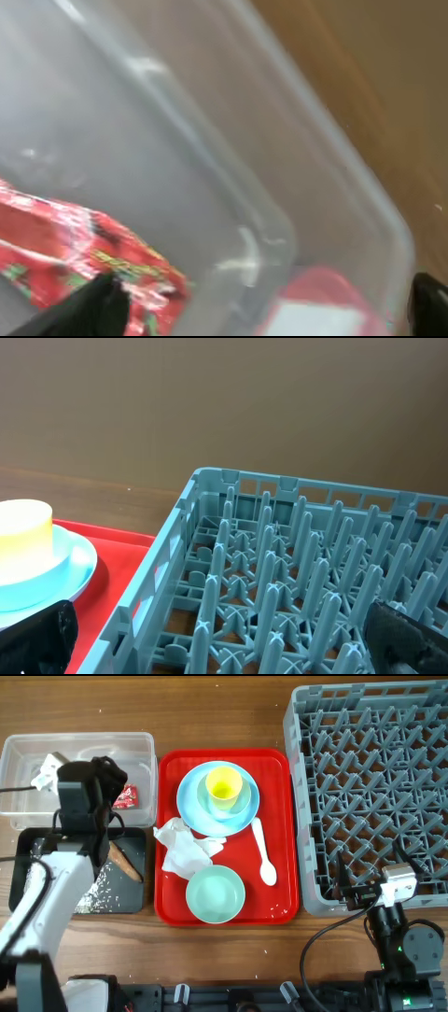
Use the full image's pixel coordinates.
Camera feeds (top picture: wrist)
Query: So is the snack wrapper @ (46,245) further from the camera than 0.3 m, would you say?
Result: No.
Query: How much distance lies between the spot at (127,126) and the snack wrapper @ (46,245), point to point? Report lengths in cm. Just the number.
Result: 8.0
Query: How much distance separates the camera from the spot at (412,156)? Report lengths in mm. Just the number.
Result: 428
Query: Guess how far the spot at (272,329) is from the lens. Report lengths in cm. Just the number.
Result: 23.0
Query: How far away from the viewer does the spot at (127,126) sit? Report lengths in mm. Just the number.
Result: 250
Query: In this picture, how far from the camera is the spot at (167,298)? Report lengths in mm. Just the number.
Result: 235
